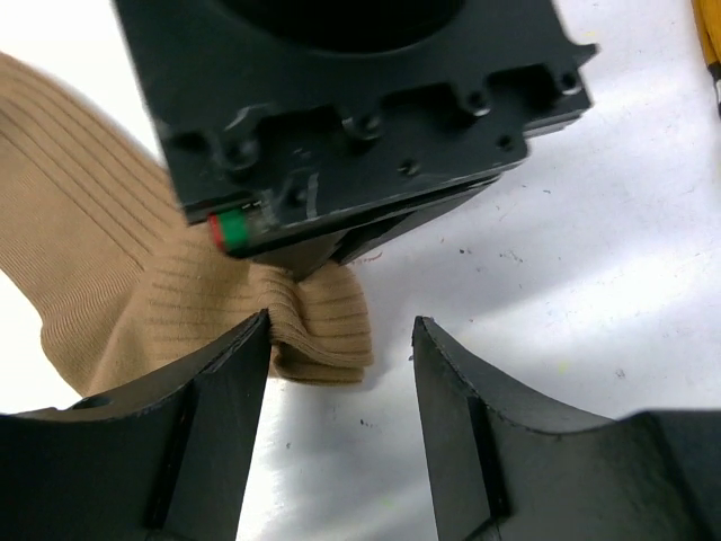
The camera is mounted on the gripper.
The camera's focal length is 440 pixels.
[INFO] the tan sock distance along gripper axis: 2.5 centimetres
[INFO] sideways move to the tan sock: 8.6 centimetres to the left
